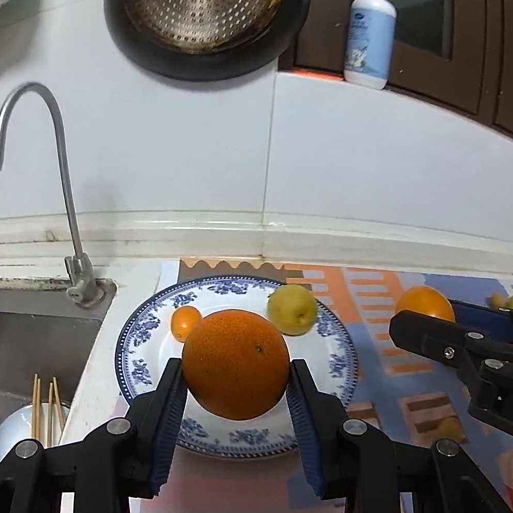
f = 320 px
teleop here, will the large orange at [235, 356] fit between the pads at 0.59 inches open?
no
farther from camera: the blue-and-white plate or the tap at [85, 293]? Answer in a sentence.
Of the two, the blue-and-white plate and the tap at [85, 293], the farther is the tap.
